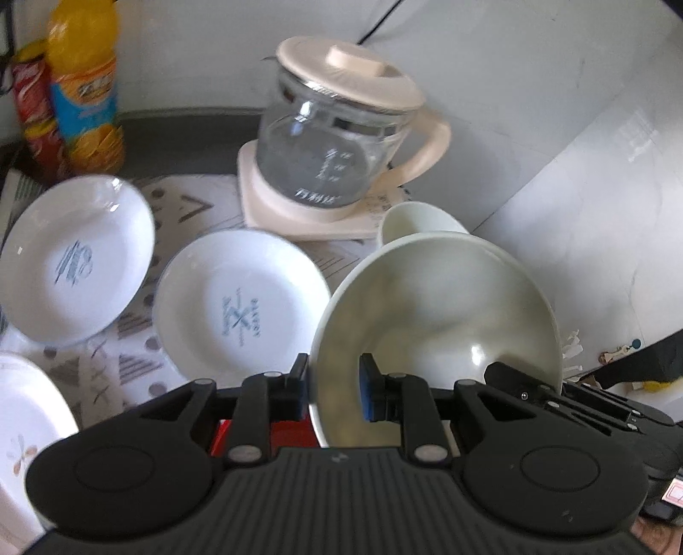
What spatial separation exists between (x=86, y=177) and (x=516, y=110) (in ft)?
2.455

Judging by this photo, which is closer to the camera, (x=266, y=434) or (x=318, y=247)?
(x=266, y=434)

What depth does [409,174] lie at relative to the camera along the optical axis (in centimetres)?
37.7

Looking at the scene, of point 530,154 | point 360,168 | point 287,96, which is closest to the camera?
point 287,96

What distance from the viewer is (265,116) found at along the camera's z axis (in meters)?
0.291

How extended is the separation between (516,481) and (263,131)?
34.4 centimetres

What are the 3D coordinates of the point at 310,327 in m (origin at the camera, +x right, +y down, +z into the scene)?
(-0.029, 0.043, 0.322)

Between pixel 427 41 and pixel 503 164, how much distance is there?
45.4cm

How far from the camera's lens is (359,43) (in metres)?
0.336

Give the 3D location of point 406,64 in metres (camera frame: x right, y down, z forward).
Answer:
(0.103, -0.333, 0.385)

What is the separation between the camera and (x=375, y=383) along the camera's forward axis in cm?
10.6

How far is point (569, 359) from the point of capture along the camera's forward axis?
574mm

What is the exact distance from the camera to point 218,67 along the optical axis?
31.8 cm

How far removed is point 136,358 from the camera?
25.0 centimetres

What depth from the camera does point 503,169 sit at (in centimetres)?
71.2

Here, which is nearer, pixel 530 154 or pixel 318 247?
pixel 318 247

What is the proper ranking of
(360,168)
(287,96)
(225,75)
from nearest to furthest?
(287,96) → (360,168) → (225,75)

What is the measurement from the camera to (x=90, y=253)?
0.270 meters

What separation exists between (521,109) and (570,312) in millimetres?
565

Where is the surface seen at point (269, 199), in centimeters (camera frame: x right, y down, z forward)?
(-7.8, -9.8, 34.5)

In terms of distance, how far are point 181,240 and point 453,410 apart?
1.062 feet

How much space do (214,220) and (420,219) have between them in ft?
0.830

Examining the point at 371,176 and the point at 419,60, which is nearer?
the point at 371,176
